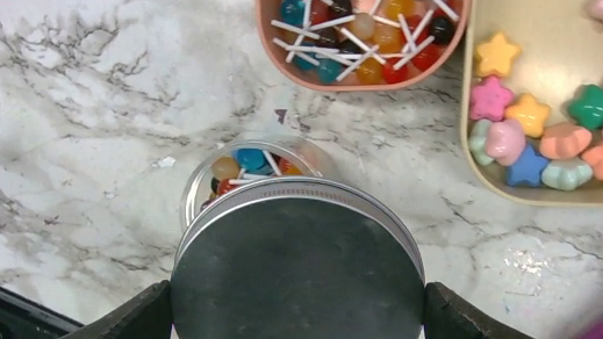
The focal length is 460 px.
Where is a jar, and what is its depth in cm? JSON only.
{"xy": [291, 152], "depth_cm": 24.4}
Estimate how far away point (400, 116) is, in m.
0.266
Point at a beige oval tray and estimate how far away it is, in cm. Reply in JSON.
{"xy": [536, 4], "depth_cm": 23.0}
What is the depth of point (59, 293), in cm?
36.0
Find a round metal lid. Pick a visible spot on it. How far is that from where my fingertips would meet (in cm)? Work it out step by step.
Where the fingertips would meet: at (304, 294), depth ≈ 14.9 cm
Round metal lid: at (299, 276), depth ≈ 13.8 cm
Ahead = object depth - fingertip depth = 13.8 - 14.9 = -1.1 cm
Right of the fingertips ≈ -0.1 cm
Down from the fingertips ≈ -0.7 cm
Distance = √(ahead² + right² + down²) = √((-1.1)² + (-0.1)² + (-0.7)²) = 1.3 cm
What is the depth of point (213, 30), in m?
0.276
